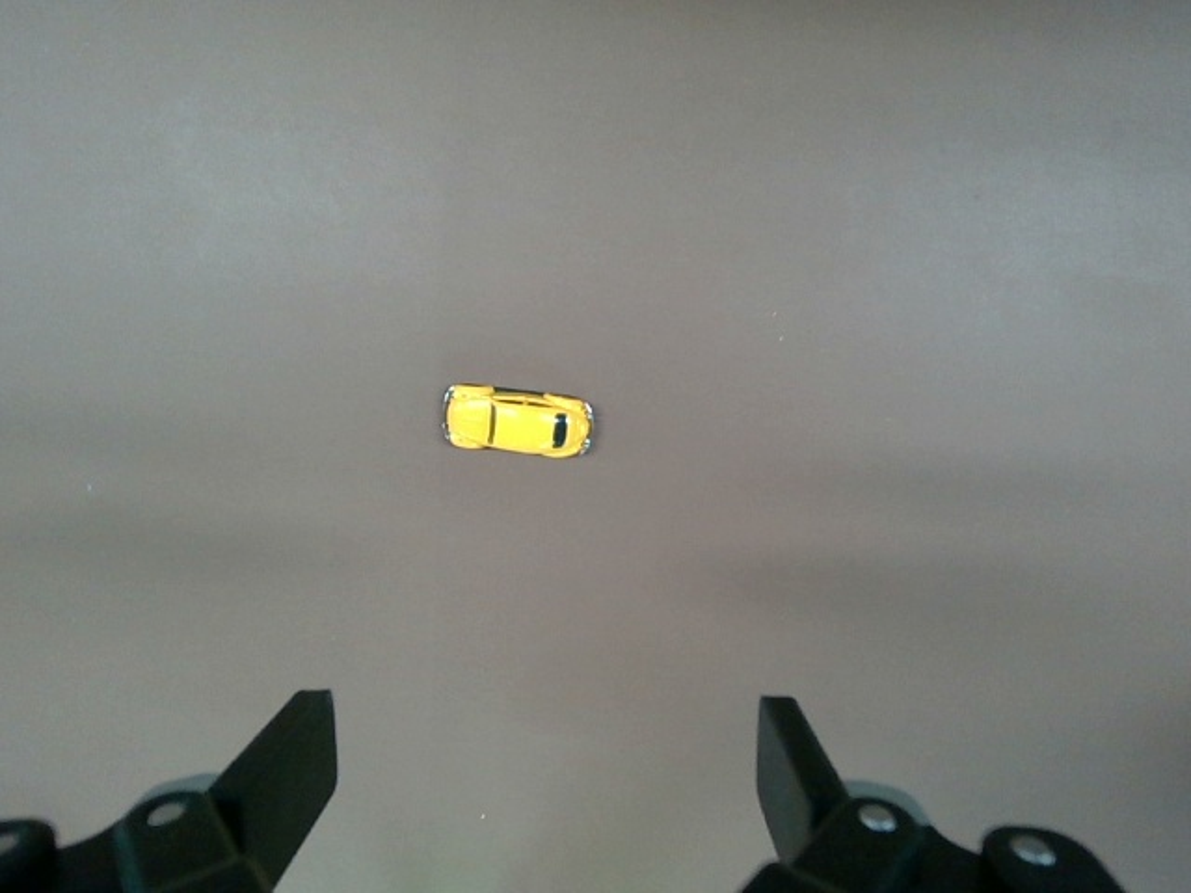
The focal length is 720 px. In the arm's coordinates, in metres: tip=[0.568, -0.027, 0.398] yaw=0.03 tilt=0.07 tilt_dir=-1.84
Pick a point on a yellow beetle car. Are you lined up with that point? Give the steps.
Yellow beetle car: at (486, 417)
Going straight down, the gripper lands at: (591, 434)
Offset right in the picture ≈ -0.076 m
Offset up in the picture ≈ 0.016 m
Picture right, in the arm's axes = (cos(yaw), sin(yaw)) = (cos(0.03), sin(0.03)) = (1.000, 0.030)
Picture up, in the arm's axes = (-sin(yaw), cos(yaw)) = (-0.030, 1.000)
Move = offset right · picture right + offset up · picture up = -0.076 · (1.000, 0.030) + 0.016 · (-0.030, 1.000) = (-0.076, 0.014) m
New position = tip + move = (0.568, -0.027) + (-0.076, 0.014) = (0.492, -0.013) m
Distance to move = √((-0.076)² + 0.014²) = 0.077 m
Lined up (within 0.02 m)? 0.077 ≥ 0.02, so no
